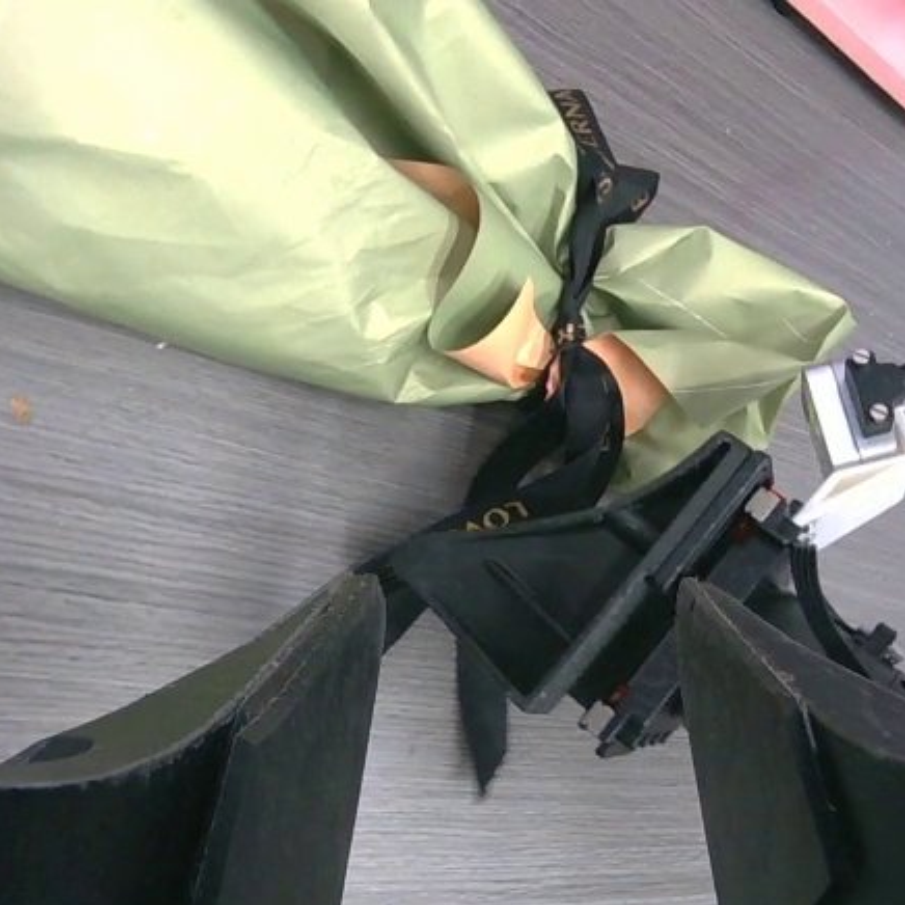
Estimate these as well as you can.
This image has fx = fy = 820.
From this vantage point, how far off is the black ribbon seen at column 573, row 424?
30.7 cm.
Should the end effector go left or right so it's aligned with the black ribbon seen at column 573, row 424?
Right.
